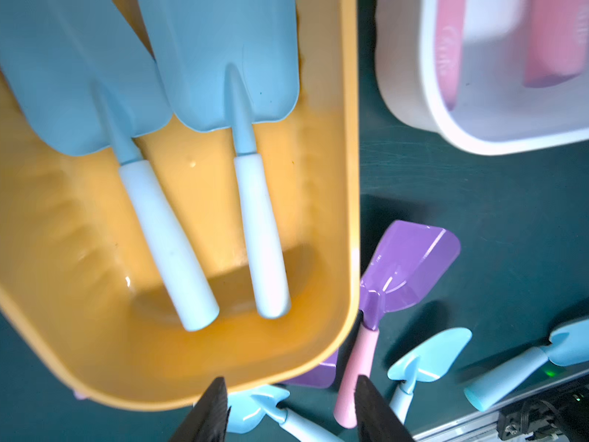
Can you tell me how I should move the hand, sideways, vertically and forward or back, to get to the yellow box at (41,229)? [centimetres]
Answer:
13.0 centimetres to the left, 3.2 centimetres up and 5.3 centimetres forward, relative to the hand.
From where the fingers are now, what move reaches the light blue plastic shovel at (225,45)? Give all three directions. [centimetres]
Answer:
That's 3.6 centimetres to the left, 11.2 centimetres up and 10.0 centimetres forward.
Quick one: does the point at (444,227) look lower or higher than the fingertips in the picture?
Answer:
The point at (444,227) is higher in the picture.
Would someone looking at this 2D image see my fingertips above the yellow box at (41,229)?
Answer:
No.
